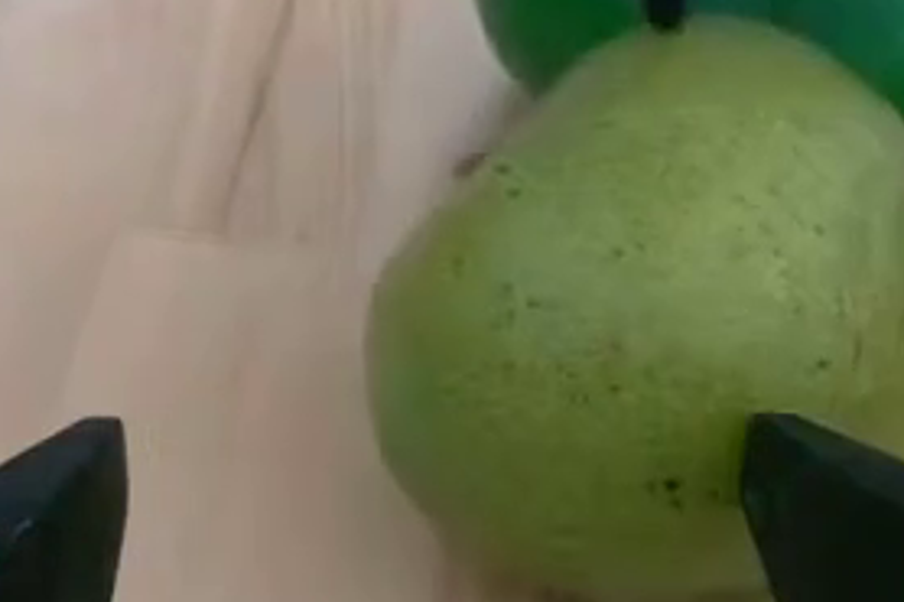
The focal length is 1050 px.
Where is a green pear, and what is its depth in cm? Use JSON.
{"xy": [671, 274], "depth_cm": 11.9}
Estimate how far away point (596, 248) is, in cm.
12.2
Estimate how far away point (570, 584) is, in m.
0.135
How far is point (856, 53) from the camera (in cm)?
16.4
